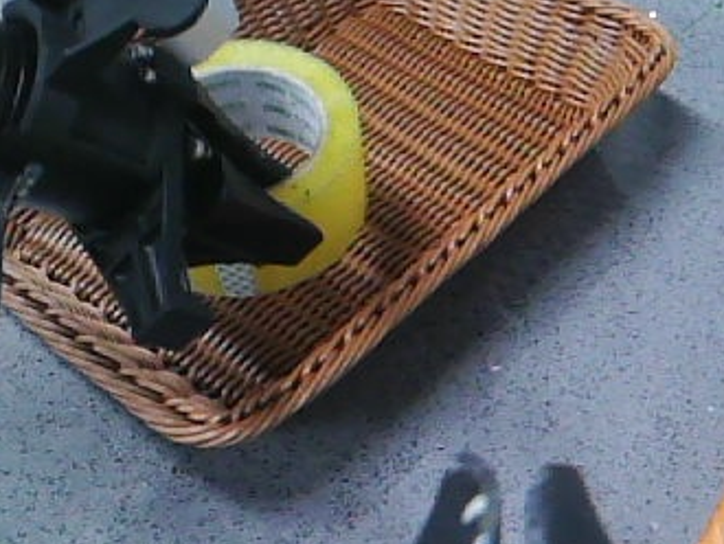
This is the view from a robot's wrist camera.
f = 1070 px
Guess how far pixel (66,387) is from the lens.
Estimated at 51.4 cm.
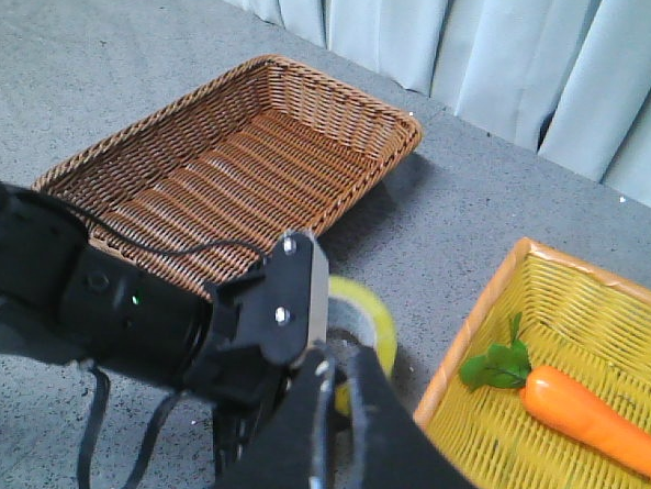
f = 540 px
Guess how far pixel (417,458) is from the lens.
Estimated at 7.3 cm.
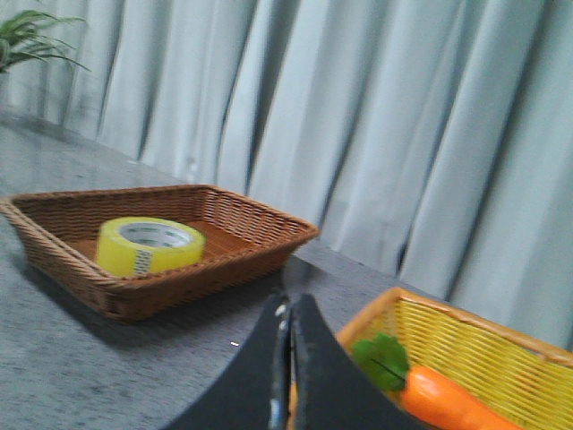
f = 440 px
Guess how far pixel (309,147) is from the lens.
Estimated at 77.1 cm.
